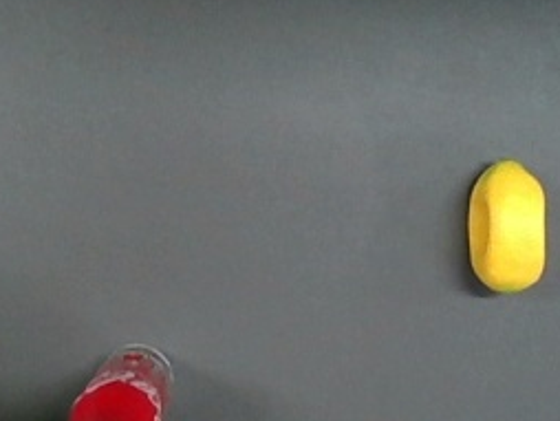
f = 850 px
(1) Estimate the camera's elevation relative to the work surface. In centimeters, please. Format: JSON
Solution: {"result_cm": 59.4}
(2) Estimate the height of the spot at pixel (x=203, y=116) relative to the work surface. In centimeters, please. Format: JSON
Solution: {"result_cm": 0.0}
